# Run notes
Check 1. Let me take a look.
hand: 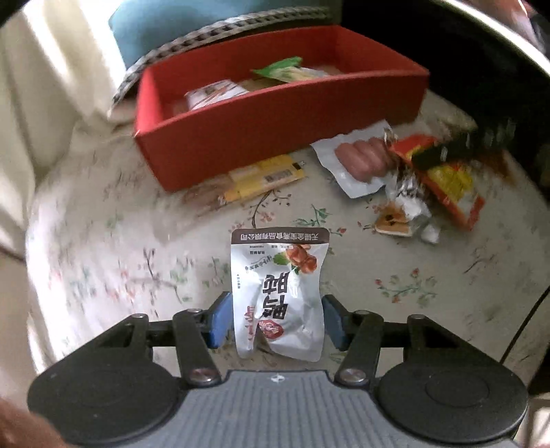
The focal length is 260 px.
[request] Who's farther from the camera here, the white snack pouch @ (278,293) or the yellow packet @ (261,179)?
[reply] the yellow packet
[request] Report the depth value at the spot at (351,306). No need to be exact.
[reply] 0.16 m
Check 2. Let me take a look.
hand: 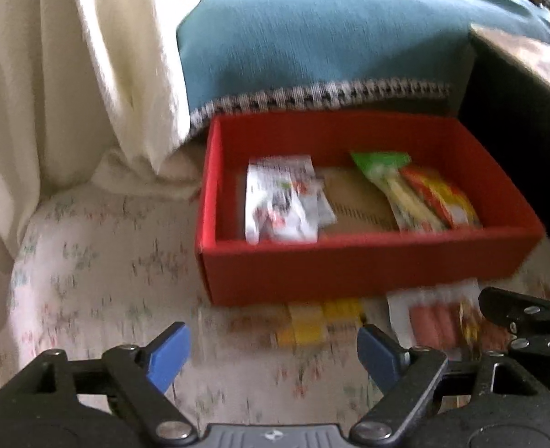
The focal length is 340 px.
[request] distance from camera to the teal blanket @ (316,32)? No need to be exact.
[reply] 0.29 m
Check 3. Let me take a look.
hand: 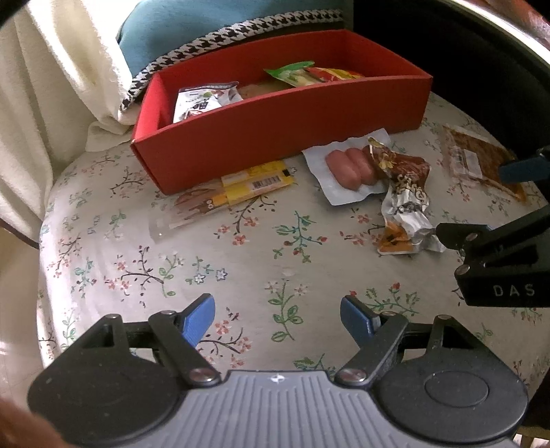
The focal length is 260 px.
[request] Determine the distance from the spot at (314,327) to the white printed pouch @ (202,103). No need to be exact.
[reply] 0.22 m
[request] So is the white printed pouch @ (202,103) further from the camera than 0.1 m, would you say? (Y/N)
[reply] Y
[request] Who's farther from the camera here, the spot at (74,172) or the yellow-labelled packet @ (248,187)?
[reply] the spot at (74,172)
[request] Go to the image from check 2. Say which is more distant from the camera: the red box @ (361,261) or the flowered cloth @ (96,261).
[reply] the flowered cloth
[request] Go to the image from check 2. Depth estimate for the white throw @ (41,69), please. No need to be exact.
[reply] 0.23 m
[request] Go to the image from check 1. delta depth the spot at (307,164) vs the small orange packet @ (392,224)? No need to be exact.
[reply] 0.04 m
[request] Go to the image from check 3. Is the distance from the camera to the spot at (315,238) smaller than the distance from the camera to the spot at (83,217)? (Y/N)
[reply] Y
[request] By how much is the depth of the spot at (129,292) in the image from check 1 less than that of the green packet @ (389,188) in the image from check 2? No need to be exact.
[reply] 0.14 m
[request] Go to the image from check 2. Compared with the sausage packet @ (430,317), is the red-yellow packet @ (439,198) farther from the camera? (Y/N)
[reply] Y
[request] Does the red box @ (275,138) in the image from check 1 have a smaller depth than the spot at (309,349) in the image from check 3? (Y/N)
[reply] N
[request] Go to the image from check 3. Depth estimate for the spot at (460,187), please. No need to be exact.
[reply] 0.20 m
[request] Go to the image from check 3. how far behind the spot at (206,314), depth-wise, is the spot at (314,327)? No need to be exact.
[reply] 0.04 m
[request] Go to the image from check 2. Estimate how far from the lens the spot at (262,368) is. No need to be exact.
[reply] 0.22 m
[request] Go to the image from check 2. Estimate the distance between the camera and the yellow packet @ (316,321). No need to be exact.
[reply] 0.24 m
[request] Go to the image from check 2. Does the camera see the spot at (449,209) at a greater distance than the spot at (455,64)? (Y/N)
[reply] N
